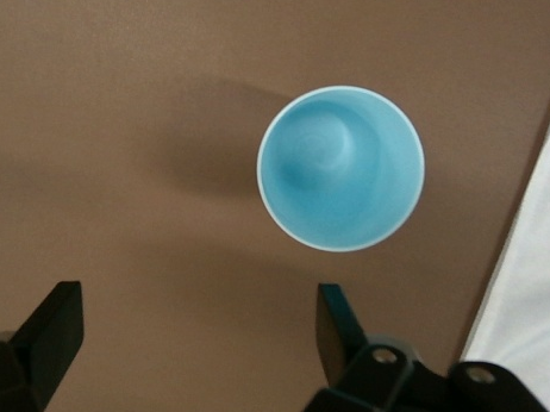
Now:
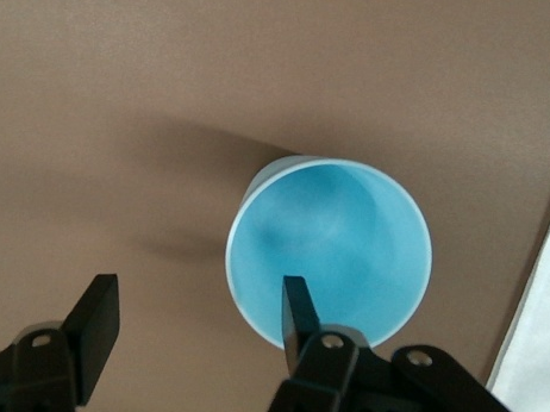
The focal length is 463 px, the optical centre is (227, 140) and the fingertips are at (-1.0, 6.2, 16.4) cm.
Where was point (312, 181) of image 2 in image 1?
[323, 118]
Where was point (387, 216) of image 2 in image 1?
[389, 147]
